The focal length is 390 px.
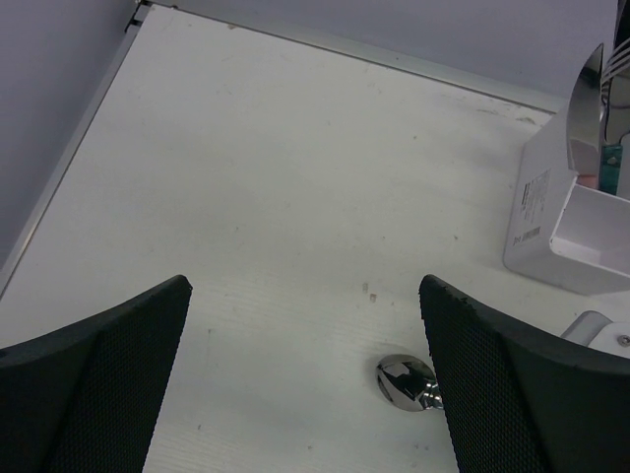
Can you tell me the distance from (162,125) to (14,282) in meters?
0.19

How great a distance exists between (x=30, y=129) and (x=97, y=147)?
0.06 meters

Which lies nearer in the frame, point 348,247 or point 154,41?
point 348,247

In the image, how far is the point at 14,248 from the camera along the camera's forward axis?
0.34 meters

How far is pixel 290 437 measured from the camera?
30.7cm

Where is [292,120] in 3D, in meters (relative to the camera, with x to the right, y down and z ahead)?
(-0.028, -0.119, 0.385)

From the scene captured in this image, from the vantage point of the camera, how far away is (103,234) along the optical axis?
0.34m

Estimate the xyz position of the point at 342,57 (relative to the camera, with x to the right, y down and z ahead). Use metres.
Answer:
(0.022, -0.195, 0.409)

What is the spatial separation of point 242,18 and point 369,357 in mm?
388

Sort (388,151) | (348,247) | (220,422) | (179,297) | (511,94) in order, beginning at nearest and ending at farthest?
(179,297), (220,422), (348,247), (388,151), (511,94)

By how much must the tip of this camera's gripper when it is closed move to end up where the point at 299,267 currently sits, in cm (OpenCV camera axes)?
(-1.1, 0.1, 19.7)

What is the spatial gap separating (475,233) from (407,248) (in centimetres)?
7.0

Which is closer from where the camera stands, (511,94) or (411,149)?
(411,149)

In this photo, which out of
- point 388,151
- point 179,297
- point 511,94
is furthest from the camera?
point 511,94

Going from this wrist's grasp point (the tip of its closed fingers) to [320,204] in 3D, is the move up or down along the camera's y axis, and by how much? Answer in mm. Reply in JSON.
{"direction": "up", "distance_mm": 57}

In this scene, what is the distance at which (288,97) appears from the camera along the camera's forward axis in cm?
39.2

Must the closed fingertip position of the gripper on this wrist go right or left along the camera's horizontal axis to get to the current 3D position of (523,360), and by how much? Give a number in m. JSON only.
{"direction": "right", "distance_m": 0.046}

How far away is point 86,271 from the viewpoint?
33.3 centimetres

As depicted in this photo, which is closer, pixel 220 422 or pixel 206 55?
pixel 220 422

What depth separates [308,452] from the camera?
304 mm

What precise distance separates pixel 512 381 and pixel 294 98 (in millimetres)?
367

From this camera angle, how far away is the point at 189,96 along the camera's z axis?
15.21 inches

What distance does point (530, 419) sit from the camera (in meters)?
0.07

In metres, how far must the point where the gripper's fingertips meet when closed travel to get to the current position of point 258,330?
0.19

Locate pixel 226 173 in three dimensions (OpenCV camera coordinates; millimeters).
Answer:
(-90, -62, 366)

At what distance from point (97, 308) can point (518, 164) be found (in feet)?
1.37

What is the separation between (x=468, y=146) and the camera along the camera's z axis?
15.32 inches
